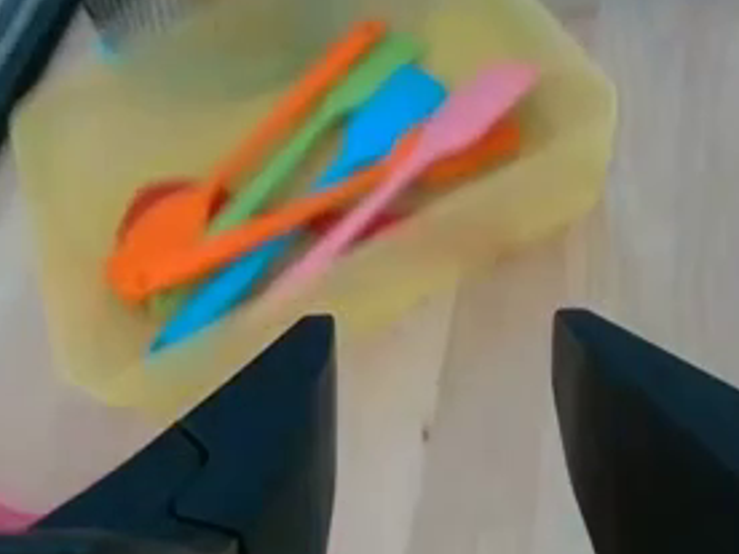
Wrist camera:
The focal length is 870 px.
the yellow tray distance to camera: 47.5 cm
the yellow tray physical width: 25.2 cm
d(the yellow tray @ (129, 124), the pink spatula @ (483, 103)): 19.2 cm
